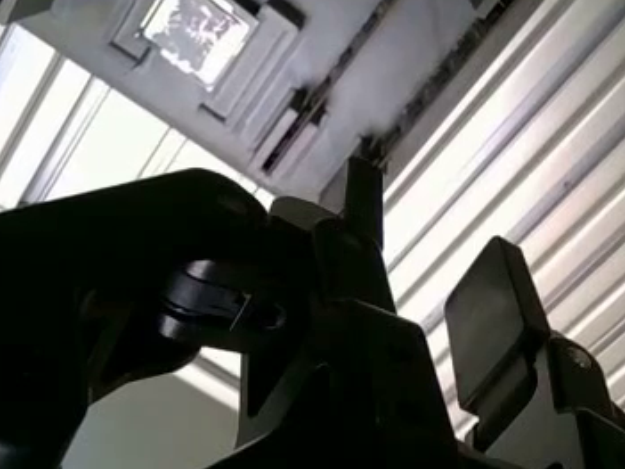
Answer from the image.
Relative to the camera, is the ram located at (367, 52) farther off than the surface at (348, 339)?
Yes
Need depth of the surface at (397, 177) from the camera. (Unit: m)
0.330 metres
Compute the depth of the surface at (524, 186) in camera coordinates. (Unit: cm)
32.4 centimetres
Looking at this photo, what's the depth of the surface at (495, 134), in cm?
31.5 centimetres
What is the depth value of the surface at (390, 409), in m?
0.077 metres
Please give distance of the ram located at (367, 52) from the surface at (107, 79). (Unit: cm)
11.4 centimetres
